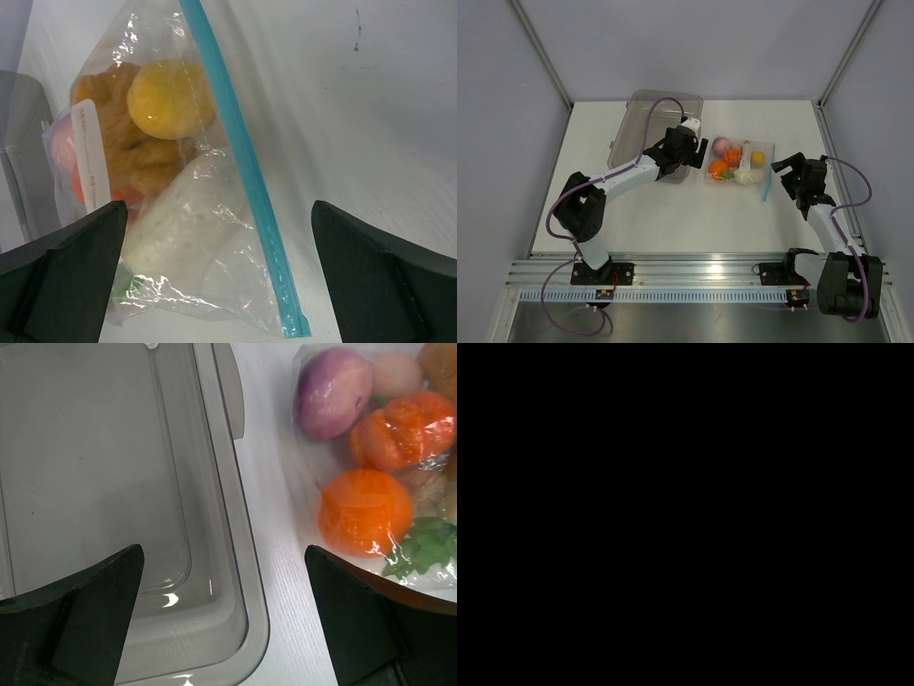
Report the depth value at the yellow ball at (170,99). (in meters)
0.224
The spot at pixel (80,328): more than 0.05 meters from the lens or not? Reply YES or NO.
YES
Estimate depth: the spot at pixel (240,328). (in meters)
0.287
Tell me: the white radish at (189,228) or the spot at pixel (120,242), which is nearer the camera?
spot at pixel (120,242)
